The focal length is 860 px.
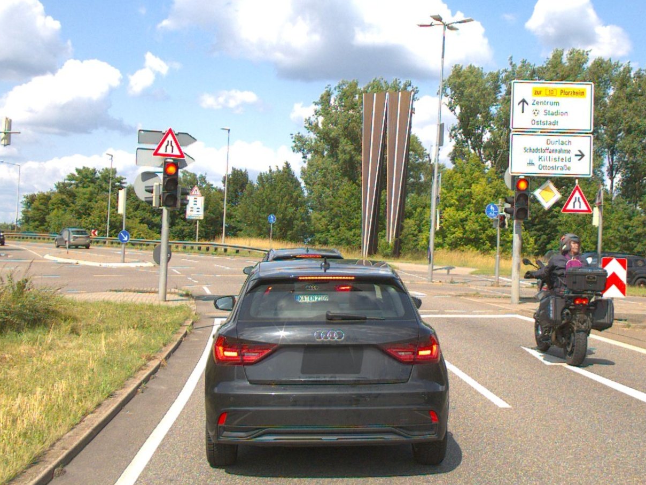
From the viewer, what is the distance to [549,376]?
33.9 feet

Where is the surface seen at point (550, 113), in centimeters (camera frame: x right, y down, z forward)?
(622, -335, 2351)

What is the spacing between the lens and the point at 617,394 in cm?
919

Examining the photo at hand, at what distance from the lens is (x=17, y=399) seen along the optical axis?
7.59 meters

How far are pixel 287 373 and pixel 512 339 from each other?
30.1 feet

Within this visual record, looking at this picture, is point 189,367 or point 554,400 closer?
point 554,400

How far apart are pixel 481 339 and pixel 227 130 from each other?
47801 millimetres

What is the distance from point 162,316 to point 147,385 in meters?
7.22

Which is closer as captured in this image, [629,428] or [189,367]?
[629,428]

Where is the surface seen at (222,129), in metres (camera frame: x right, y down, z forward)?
(-7.00, -7.48, 60.32)

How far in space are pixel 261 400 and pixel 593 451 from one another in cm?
272

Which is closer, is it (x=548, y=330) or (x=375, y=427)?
(x=375, y=427)

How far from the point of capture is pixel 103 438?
6.90 meters

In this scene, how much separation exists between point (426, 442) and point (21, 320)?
777cm

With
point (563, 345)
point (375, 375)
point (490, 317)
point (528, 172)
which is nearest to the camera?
point (375, 375)

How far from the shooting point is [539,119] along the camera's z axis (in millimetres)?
23545

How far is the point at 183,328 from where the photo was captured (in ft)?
49.9

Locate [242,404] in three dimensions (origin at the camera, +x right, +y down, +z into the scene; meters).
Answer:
(-0.53, 1.02, 5.69)

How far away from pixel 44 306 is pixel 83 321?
2.18 ft

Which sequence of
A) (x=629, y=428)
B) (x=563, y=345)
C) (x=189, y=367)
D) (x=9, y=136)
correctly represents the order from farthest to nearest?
(x=9, y=136) → (x=563, y=345) → (x=189, y=367) → (x=629, y=428)

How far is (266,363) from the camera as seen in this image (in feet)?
18.6

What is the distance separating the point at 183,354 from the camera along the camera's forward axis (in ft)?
40.8

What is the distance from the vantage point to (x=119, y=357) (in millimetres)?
10441
